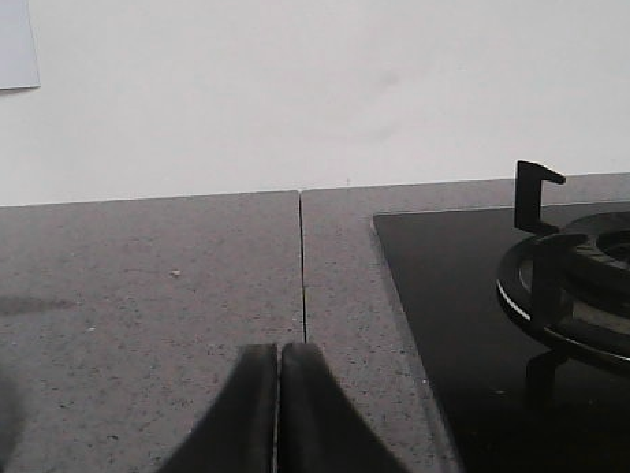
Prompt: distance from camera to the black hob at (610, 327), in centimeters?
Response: about 34.5 centimeters

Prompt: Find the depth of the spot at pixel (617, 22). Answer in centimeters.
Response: about 61.2 centimeters

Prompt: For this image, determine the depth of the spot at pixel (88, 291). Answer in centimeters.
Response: about 45.2 centimeters

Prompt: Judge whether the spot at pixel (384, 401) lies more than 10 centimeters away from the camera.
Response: yep

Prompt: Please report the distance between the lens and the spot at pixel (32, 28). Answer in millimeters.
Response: about 594 millimeters

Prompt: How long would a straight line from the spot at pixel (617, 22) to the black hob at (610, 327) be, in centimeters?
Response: about 37.2 centimeters

